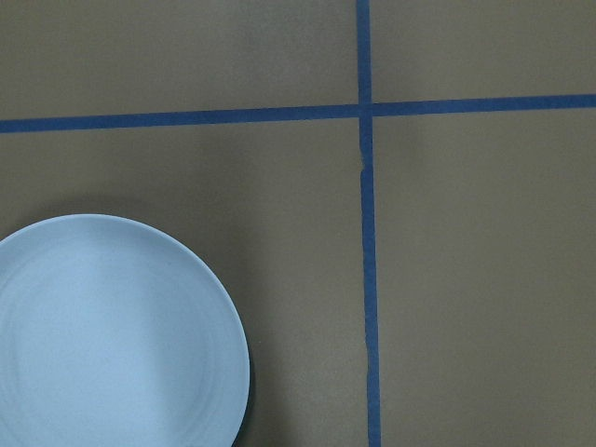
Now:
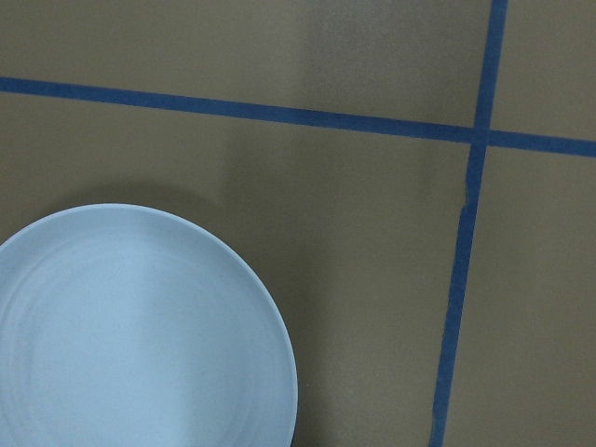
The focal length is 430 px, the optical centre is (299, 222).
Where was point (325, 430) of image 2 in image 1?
[281, 377]
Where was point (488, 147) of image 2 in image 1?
[373, 118]
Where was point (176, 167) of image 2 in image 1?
[115, 176]
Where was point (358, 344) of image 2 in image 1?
[296, 299]
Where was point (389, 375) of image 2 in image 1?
[326, 321]
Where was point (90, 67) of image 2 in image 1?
[24, 102]
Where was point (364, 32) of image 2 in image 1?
[255, 37]
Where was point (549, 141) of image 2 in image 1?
[422, 105]
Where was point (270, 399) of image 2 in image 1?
[228, 357]
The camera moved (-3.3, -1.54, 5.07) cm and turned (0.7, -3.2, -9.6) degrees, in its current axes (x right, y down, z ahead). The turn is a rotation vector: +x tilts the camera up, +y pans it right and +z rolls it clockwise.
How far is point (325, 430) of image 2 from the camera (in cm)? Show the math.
Same point in image 1: (281, 377)
Lens distortion: small
Without the rotation = (281, 377) rotated by (-0.7, 3.2, 9.6) degrees = (279, 379)
Disparity in y = 379 - 430 = -51 px
Pixels from centre = 379 - 222 = 157 px
Depth = (focal length * move down - pixels from centre * move ahead) / disparity = (430 * (-1.54) - 157 * 5.07) / (-51) = (-662.2 - 795.99) / (-51) = -1458.19 / (-51) = 28.6 cm
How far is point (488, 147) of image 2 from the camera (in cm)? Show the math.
Same point in image 1: (373, 118)
Lens distortion: small
Without the rotation = (373, 118) rotated by (-0.7, 3.2, 9.6) degrees = (414, 138)
Disparity in x = 414 - 488 = -74 px
Pixels from centre = 414 - 299 = 115 px
Depth = (focal length * move right - pixels from centre * move ahead) / disparity = (430 * (-3.3) - 115 * 5.07) / (-74) = (-1419 - 583.05) / (-74) = -2002.05 / (-74) = 27.1 cm
